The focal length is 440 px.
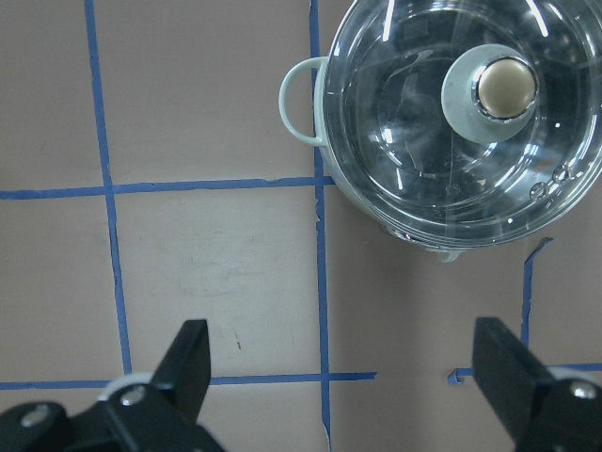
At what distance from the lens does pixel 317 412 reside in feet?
1.760

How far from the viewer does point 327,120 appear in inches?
13.89

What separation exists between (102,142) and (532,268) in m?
0.506

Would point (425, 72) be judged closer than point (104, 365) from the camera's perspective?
Yes

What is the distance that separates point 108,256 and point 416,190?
13.79 inches

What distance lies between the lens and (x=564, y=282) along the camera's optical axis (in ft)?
1.674

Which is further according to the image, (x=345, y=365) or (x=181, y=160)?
(x=345, y=365)

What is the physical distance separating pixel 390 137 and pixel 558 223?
0.741 feet

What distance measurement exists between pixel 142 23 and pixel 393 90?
27.3 cm

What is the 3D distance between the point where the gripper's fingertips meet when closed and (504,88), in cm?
21.5

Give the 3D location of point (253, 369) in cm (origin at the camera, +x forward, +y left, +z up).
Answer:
(52.8, 6.6, -17.4)

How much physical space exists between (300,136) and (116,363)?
1.201ft

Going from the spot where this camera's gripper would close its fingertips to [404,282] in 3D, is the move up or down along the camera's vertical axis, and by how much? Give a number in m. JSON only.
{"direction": "down", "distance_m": 0.028}

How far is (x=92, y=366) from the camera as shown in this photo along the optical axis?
0.526 metres

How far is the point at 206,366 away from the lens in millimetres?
141

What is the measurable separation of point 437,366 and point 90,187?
17.81 inches

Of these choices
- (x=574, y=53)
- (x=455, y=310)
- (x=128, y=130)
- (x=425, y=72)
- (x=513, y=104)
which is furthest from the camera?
(x=455, y=310)

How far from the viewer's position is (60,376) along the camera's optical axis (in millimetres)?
528

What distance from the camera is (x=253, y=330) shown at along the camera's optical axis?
51.9 centimetres

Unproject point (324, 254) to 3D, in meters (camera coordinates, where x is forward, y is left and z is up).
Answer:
(0.505, -0.017, -0.035)

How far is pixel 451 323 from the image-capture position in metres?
0.518

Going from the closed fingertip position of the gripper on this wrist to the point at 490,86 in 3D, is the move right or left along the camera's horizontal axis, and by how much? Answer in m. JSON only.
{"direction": "right", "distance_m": 0.108}

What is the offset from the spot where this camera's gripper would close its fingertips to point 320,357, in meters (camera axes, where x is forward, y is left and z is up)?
(0.366, -0.002, -0.120)

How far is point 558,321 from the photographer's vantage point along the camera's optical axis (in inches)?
20.39

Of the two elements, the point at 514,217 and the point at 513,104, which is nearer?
the point at 513,104

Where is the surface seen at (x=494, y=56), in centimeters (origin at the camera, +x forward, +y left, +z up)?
(29.0, -12.2, 11.0)

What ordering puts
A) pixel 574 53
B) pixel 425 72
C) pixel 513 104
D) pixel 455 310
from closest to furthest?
pixel 513 104 < pixel 574 53 < pixel 425 72 < pixel 455 310
